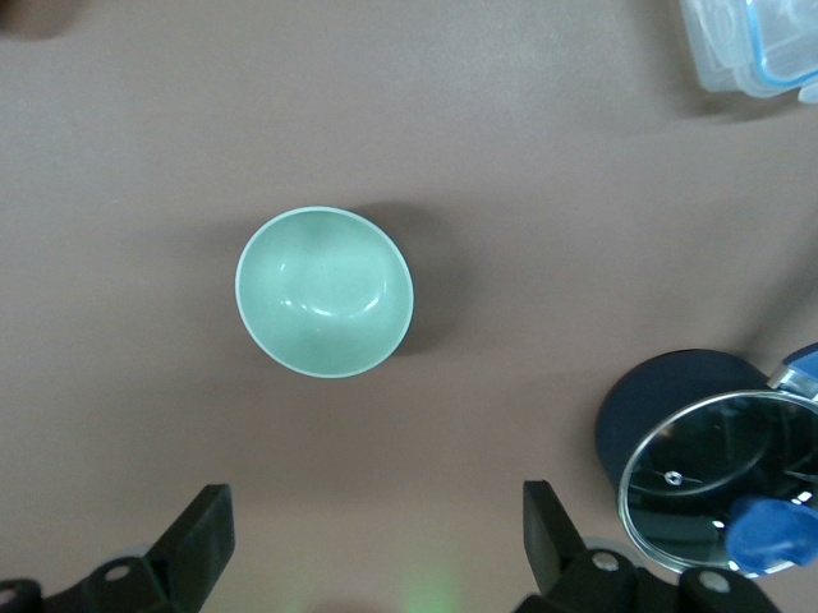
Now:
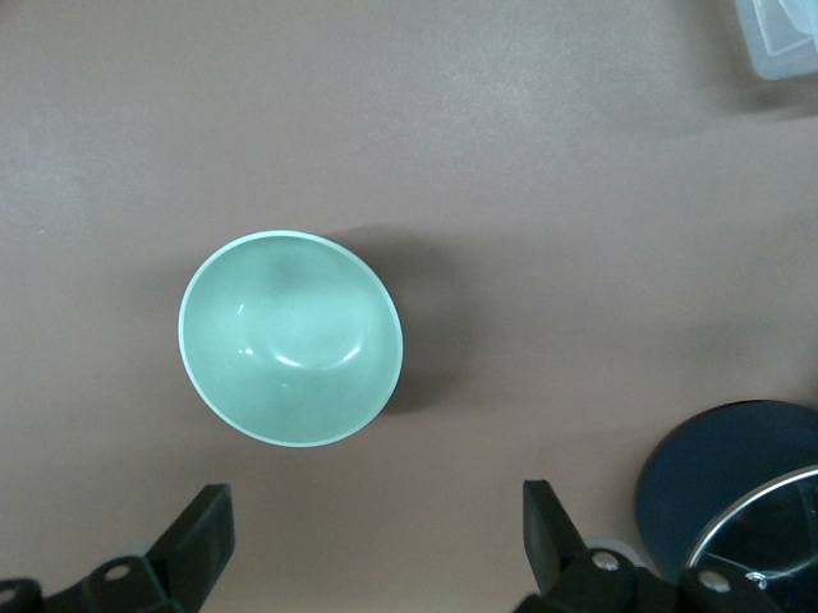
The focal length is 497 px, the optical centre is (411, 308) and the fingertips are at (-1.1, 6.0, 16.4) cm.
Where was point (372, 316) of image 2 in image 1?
[388, 276]
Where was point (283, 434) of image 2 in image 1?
[315, 367]
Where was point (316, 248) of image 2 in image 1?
[344, 220]
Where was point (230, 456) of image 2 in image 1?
[268, 386]
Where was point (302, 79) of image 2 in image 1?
[333, 80]
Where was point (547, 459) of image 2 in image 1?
[525, 394]
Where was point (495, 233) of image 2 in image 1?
[488, 209]
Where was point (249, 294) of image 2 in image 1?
[289, 256]
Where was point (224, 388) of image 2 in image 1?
[269, 331]
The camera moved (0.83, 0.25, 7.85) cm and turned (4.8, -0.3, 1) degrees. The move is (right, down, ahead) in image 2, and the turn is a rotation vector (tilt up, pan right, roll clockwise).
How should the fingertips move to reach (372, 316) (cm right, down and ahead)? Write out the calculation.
Same point in image 1: (388, 276)
Lens distortion: small
Corrected for the turn = (388, 276) rotated by (-4.8, 0.3, -1) degrees = (390, 318)
Parallax in x = 390 - 372 = 18 px
Pixels from centre = 390 - 411 = -21 px
Depth = (focal length · move right - pixels from centre · move ahead) / parallax = (497 · 0.83 - (-21) · 7.85) / 18 = (412.51 - (-164.85)) / 18 = 577.36 / 18 = 32.1 cm
Right of the camera = (x - centre x) · depth / focal length = (372 - 411) · 32.1 / 497 = -2.5 cm
Down from the camera = (y - centre y) · depth / focal length = (316 - 308) · 32.1 / 497 = 0.5 cm
From the fingertips = (right, down, depth) - fingertips = (-2.5, 0.5, 32.1) - (-1.1, 6.0, 16.4) = (-1.4, -5.5, 15.7) cm
Between the fingers? no
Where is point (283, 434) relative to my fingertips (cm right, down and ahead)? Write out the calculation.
Same point in image 1: (315, 367)
Lens distortion: small
Corrected for the turn = (315, 367) rotated by (-4.8, 0.3, -1) degrees = (318, 411)
Parallax in x = 318 - 283 = 35 px
Pixels from centre = 318 - 411 = -93 px
Depth = (focal length · move right - pixels from centre · move ahead) / parallax = (497 · 0.83 - (-93) · 7.85) / 35 = (412.51 - (-730.05)) / 35 = 1142.56 / 35 = 32.6 cm
Right of the camera = (x - centre x) · depth / focal length = (283 - 411) · 32.6 / 497 = -8.4 cm
Down from the camera = (y - centre y) · depth / focal length = (434 - 308) · 32.6 / 497 = 8.3 cm
From the fingertips = (right, down, depth) - fingertips = (-8.4, 8.3, 32.6) - (-1.1, 6.0, 16.4) = (-7.3, 2.3, 16.2) cm
Between the fingers? no
